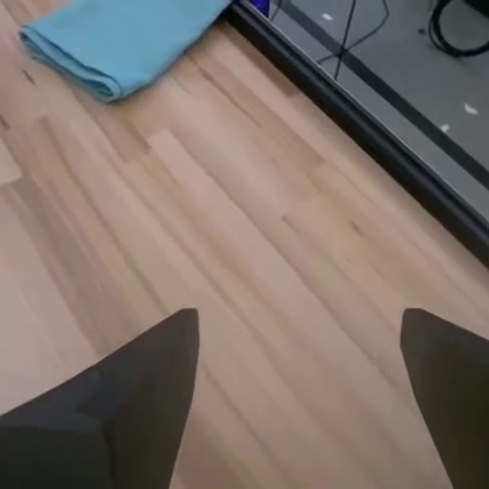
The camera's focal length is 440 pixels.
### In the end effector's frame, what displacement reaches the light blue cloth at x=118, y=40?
Left: 5.8 in, up: 3.7 in, forward: 13.9 in

